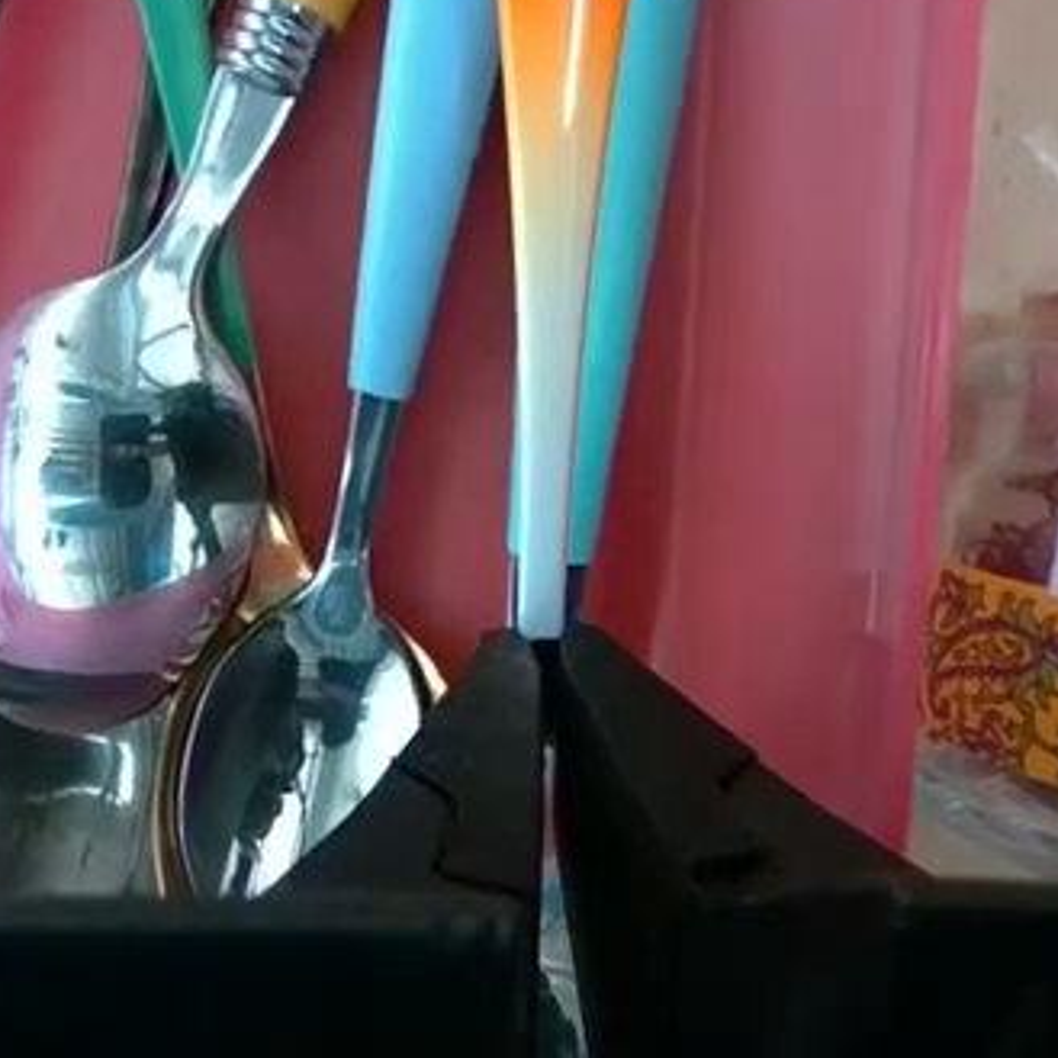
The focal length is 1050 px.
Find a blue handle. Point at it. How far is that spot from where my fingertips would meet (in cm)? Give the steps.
Where the fingertips would meet: pixel (530, 671), depth ≈ 11.0 cm
Blue handle: pixel (435, 56), depth ≈ 11.2 cm
Ahead = object depth - fingertip depth = 11.2 - 11.0 = 0.2 cm
Right of the fingertips ≈ -1.0 cm
Down from the fingertips ≈ -6.6 cm
Total distance = sqrt(ahead^2 + right^2 + down^2) = sqrt(0.2^2 + (-1.0)^2 + (-6.6)^2) = 6.7 cm
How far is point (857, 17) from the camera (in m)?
0.12
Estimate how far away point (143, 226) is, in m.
0.13
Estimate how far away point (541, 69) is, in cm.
9.4
